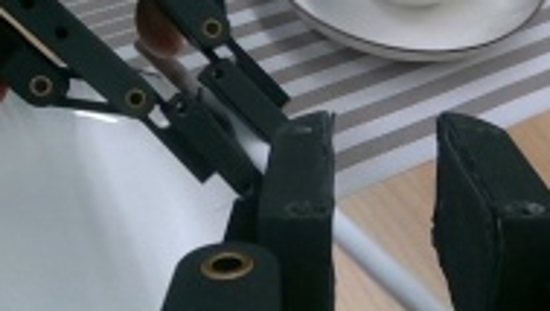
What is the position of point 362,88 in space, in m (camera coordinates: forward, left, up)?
(0.363, -0.051, 0.039)

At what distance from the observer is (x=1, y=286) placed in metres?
0.283

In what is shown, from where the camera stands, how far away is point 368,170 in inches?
12.97

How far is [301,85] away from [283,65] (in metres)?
0.019

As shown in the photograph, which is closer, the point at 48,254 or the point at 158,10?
the point at 158,10

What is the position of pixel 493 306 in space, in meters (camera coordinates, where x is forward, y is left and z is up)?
(0.074, -0.026, -0.018)

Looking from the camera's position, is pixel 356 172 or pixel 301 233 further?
pixel 356 172

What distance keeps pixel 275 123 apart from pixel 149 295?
13.9 cm

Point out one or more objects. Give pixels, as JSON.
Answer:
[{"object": "chopstick", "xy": [403, 289]}]

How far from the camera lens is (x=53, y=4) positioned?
0.505ft

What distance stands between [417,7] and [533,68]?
8.1cm

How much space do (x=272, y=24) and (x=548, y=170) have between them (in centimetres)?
18.6

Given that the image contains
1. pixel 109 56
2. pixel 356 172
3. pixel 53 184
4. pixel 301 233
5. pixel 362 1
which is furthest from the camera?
pixel 362 1

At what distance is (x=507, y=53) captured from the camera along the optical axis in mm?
381

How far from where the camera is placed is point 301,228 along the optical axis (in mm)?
72

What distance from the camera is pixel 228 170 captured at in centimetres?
16.9

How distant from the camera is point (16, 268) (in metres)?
0.288

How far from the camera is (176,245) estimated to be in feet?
0.957
